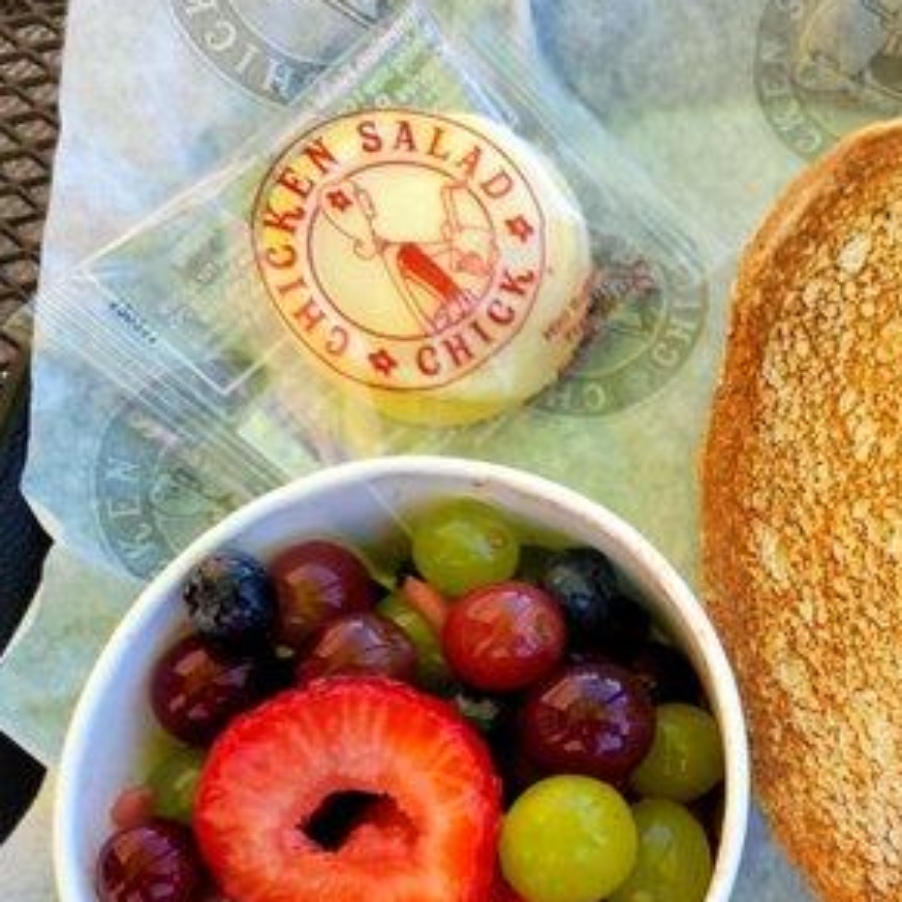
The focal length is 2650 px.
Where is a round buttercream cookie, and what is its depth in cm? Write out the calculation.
Pixel: (426, 261)
Edges: (271, 168), (574, 348)
Span in pixels = √((574 − 271)² + (348 − 168)²) = 352 px
Actual span ≈ 5.6 cm
Depth = focal length × actual span / span in pixels = 2650 × 5.6 / 352 = 42.2 cm
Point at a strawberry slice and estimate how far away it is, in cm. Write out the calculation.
Pixel: (351, 819)
Edges: (206, 770), (491, 866)
Span in pixels = √((491 − 206)² + (866 − 770)²) = 301 px
Actual span ≈ 4.0 cm
Depth = focal length × actual span / span in pixels = 2650 × 4.0 / 301 = 35.2 cm
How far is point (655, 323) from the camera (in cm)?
44.2
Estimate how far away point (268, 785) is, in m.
0.35
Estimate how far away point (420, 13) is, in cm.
43.4
